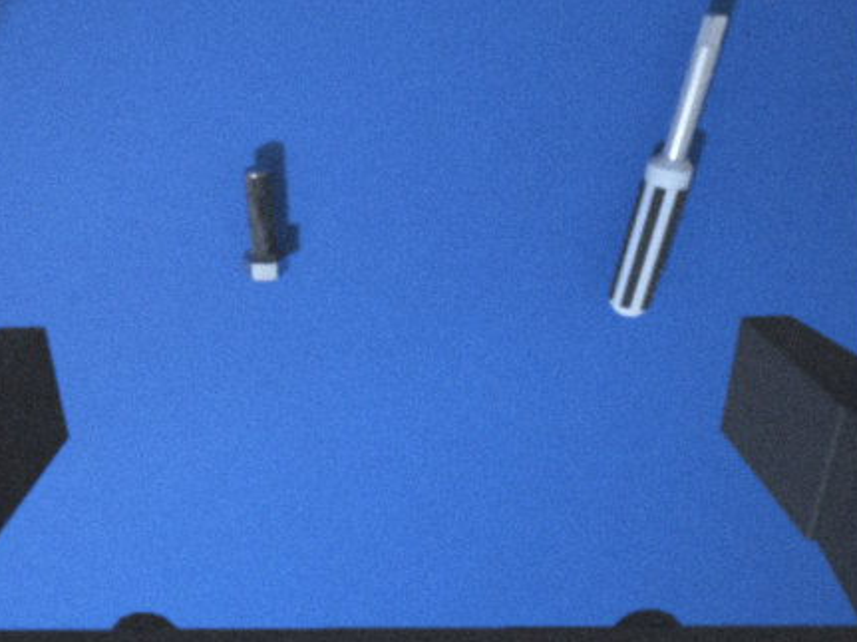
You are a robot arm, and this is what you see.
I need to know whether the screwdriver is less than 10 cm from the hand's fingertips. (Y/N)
N
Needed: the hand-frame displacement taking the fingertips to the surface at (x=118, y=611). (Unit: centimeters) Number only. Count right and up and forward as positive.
-14.5, -25.4, 19.7
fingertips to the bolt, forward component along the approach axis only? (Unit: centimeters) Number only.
15.9
